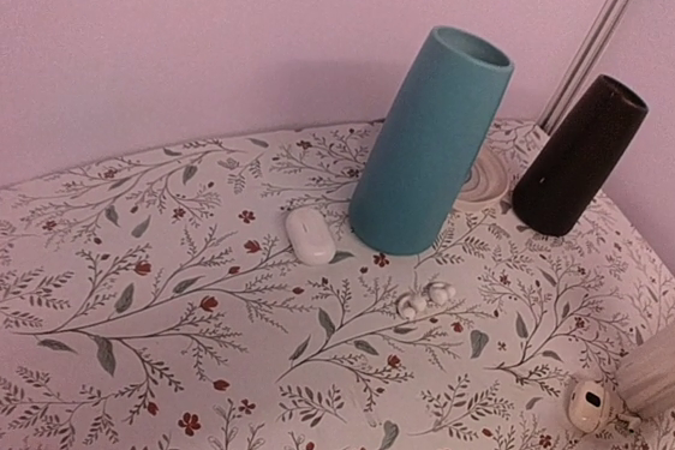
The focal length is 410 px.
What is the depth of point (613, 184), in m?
0.68
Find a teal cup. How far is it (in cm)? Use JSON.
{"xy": [438, 119], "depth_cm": 29.1}
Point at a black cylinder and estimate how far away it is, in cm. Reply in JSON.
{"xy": [580, 155], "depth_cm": 41.8}
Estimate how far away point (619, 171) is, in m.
0.67
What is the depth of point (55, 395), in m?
0.24
